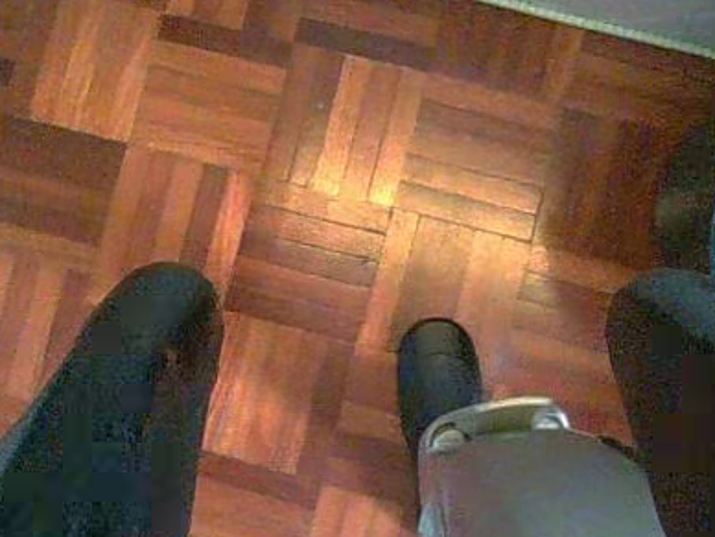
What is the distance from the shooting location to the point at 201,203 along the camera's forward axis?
650 millimetres

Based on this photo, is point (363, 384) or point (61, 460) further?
point (363, 384)

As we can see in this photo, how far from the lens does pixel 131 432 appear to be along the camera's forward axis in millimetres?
65

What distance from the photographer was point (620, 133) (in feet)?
2.061

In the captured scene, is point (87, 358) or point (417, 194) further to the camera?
point (417, 194)

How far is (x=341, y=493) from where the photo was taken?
2.099ft

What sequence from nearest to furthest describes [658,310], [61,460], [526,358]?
1. [61,460]
2. [658,310]
3. [526,358]

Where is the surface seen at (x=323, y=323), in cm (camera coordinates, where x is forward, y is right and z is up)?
(64.3, -2.9, -4.7)

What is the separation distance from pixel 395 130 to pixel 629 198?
206 mm

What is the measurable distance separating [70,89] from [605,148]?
0.468 m

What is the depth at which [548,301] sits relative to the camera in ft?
2.070

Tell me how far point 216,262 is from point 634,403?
0.571m

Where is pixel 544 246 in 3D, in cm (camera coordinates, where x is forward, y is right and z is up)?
(63.2, 15.9, 1.9)

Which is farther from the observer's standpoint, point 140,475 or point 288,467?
point 288,467

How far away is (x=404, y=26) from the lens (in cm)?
63.9

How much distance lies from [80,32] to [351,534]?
49.8 centimetres

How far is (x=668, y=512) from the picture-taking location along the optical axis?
0.090 metres

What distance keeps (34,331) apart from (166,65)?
0.856 ft

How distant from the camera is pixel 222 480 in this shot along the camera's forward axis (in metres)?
0.648

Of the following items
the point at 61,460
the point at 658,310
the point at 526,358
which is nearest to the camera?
the point at 61,460

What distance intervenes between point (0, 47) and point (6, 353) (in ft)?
0.895

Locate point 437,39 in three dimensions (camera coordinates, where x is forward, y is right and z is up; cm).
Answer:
(63.8, 6.9, 19.6)

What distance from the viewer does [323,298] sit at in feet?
2.109
